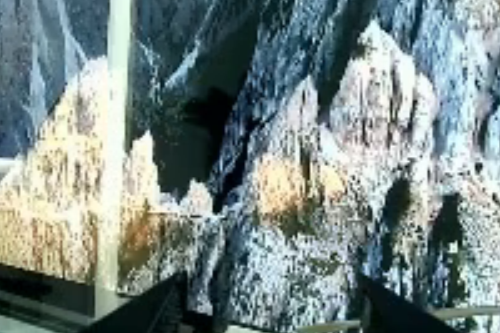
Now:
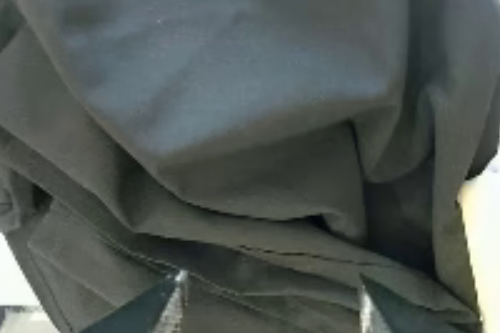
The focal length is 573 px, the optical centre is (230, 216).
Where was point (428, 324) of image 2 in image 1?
on the gripper
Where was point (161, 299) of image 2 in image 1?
on the gripper
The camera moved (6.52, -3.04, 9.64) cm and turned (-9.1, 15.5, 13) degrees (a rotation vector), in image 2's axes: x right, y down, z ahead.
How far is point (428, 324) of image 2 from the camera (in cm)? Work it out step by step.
Same point in image 1: it moves with the camera, so can't triangulate
Depth ≈ 13.5 cm
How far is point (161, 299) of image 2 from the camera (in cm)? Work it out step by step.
Same point in image 1: it moves with the camera, so can't triangulate
Depth ≈ 15.1 cm
